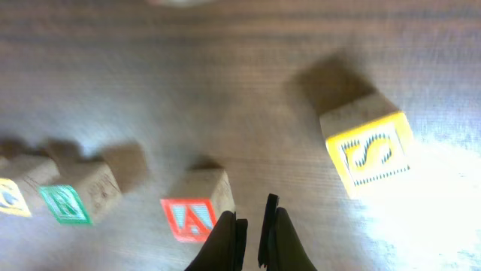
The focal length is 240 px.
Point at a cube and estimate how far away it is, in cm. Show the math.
Pixel: (80, 198)
Edge pixels: (68, 171), (100, 220)
Span in the image = √((100 − 68)² + (220 − 171)²) = 59 px
Actual span ≈ 3.9 cm
Depth = focal length × actual span / span in the image = 240 × 3.9 / 59 = 15.9 cm
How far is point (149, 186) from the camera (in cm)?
17.3
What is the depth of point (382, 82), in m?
0.114
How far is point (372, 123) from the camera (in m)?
0.093
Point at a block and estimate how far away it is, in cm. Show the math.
Pixel: (199, 199)
Edge pixels: (172, 231), (227, 175)
Span in the image = √((227 − 172)² + (231 − 175)²) = 78 px
Actual span ≈ 4.5 cm
Depth = focal length × actual span / span in the image = 240 × 4.5 / 78 = 13.8 cm
